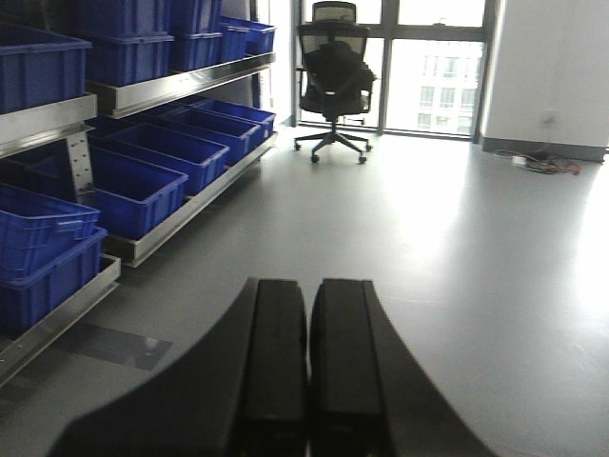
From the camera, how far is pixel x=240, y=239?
225 centimetres
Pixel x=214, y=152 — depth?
236 centimetres
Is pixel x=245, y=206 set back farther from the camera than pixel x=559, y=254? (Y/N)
Y
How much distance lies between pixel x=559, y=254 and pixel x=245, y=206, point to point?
159 centimetres
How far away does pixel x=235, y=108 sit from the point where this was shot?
319 centimetres
